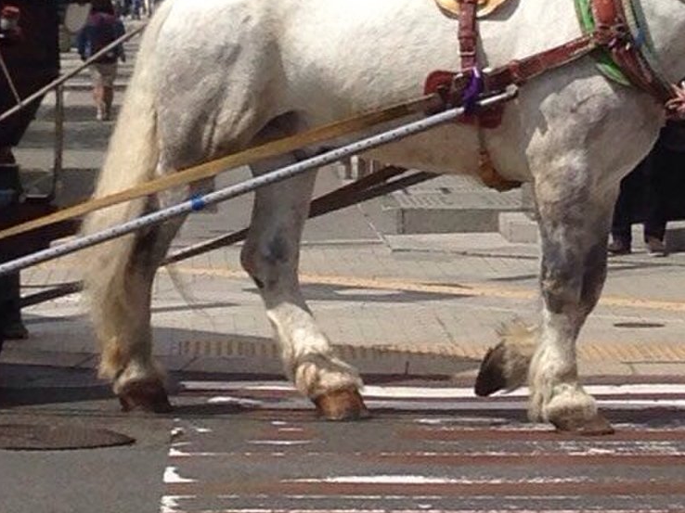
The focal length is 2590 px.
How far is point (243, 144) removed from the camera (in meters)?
10.7

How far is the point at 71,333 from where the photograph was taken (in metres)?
14.1

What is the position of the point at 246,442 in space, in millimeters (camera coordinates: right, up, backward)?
(-376, -729, -10153)

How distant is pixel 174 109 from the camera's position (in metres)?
10.7

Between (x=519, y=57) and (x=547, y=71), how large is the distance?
0.48 ft

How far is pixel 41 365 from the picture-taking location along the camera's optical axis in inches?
509

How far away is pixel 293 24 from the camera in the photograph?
10470 mm

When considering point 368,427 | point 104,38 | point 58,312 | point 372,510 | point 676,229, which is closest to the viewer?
point 372,510

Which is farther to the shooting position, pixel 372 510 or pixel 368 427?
pixel 368 427

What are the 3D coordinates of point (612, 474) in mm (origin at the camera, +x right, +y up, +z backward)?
(980, -792, -9430)

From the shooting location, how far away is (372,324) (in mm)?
14314

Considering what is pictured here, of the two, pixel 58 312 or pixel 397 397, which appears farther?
pixel 58 312

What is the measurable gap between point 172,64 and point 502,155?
4.68 ft

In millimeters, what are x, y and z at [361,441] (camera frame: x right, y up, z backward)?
(75, -725, -10198)

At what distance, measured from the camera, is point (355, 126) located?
33.4 ft

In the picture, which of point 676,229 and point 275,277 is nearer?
point 275,277

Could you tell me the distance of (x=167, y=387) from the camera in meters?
11.1

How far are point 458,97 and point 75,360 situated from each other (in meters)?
3.73

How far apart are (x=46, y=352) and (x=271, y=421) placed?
2905mm

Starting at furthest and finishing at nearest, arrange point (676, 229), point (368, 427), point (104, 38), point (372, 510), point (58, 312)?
1. point (104, 38)
2. point (676, 229)
3. point (58, 312)
4. point (368, 427)
5. point (372, 510)

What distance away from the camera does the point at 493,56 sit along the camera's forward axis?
1012 cm

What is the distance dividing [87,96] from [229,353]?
32.0 meters

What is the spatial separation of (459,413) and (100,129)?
23.6 metres
